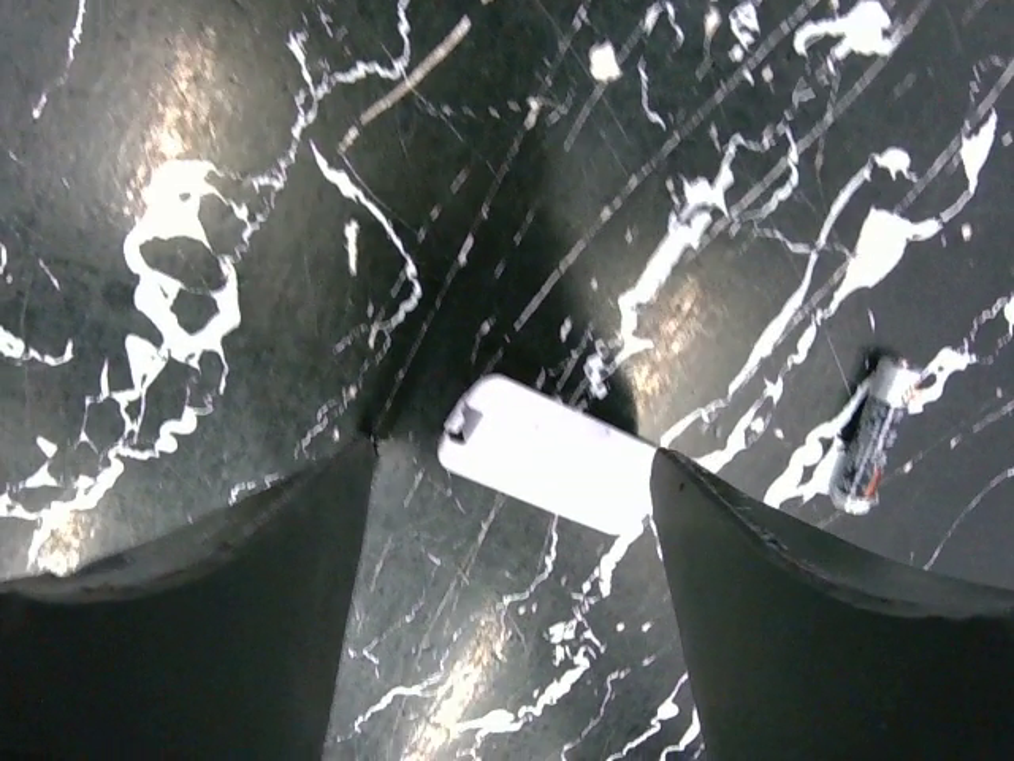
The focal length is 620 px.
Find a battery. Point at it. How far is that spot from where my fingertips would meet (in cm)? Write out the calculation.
Where the fingertips would meet: at (505, 468), depth ~ 14.9 cm
Battery: at (895, 379), depth ~ 15.7 cm
Forward = object depth - fingertip depth = 15.7 - 14.9 = 0.8 cm
Right of the fingertips ~ 9.9 cm
Down from the fingertips ~ -2.1 cm
Total distance = sqrt(forward**2 + right**2 + down**2) = sqrt(0.8**2 + 9.9**2 + (-2.1)**2) = 10.2 cm
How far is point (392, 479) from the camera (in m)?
0.159
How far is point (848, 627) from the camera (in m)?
0.069
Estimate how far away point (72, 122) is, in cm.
11.9
